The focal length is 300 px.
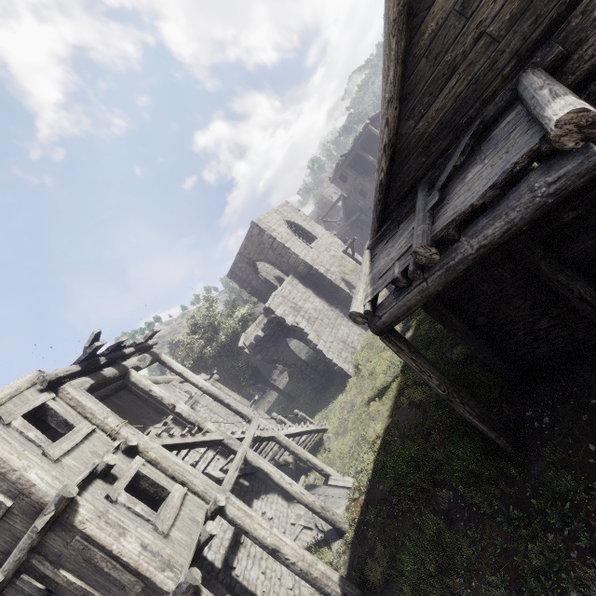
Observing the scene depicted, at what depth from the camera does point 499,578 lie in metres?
5.41

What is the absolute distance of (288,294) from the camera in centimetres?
2022

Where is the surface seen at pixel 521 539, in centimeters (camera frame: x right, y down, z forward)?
(407, 440, 542)

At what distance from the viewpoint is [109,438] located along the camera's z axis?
25.4 feet

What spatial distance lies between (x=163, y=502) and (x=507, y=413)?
8.82 metres

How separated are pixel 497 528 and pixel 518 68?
8.44m

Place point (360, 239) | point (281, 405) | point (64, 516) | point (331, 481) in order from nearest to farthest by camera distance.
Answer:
point (64, 516) < point (331, 481) < point (281, 405) < point (360, 239)

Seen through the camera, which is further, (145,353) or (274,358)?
(274,358)

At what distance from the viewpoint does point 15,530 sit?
581cm

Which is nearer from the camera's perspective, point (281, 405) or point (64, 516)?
point (64, 516)

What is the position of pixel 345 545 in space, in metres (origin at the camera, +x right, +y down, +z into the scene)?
(1.52, 8.01, 9.65)

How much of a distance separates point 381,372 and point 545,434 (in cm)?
952

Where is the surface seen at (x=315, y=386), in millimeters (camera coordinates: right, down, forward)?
(1189, 6072, 20562)

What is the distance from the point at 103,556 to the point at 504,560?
753 centimetres

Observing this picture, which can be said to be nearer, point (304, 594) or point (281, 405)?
point (304, 594)

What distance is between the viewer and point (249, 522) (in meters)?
7.75

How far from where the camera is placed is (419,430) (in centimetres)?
981

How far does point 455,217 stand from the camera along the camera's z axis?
4609 mm

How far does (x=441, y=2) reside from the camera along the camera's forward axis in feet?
15.1

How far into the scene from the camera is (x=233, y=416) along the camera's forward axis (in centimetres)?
1580

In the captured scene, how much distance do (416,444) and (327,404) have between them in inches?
373

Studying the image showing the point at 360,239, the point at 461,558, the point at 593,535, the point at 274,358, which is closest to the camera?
the point at 593,535

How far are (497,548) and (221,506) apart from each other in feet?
20.0
